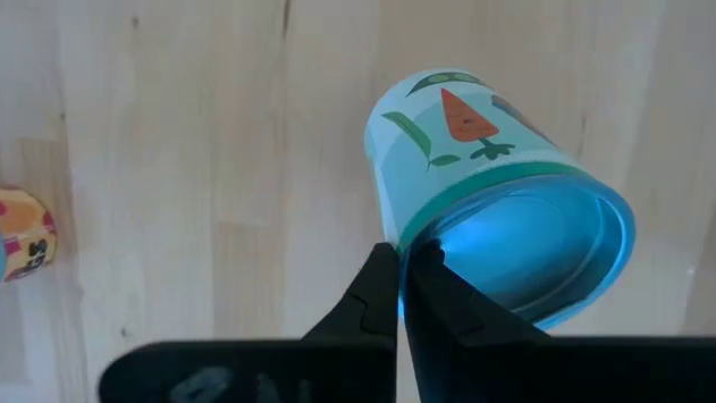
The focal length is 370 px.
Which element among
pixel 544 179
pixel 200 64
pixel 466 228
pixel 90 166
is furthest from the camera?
pixel 90 166

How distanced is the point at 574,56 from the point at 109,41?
0.851 ft

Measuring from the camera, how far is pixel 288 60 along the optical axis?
0.20m

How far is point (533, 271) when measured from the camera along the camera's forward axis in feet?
0.39

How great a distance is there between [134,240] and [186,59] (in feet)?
0.39

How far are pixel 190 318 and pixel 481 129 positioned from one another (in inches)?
8.84

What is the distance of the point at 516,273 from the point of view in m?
0.12

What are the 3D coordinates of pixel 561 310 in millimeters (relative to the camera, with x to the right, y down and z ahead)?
(63, 34, 113)

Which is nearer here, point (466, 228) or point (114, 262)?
point (466, 228)

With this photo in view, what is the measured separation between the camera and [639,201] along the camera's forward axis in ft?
0.65

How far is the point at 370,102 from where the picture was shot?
20.3 centimetres

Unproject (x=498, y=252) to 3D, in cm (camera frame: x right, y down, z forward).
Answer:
(4.6, 1.7, 11.9)

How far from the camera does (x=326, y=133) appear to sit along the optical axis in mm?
209

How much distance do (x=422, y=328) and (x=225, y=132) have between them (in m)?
0.18

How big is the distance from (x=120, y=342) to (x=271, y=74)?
211 millimetres

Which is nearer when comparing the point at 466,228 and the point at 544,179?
the point at 544,179

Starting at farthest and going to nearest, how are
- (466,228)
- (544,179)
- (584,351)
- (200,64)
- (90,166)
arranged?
1. (90,166)
2. (200,64)
3. (466,228)
4. (544,179)
5. (584,351)

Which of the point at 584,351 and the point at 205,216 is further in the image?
the point at 205,216

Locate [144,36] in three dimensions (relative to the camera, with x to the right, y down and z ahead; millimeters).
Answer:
(-123, -95, 210)

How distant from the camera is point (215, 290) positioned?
0.776 feet

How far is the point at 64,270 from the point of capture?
24.7cm

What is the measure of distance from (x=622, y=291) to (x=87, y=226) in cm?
33.1

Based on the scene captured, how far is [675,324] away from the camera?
0.21 metres
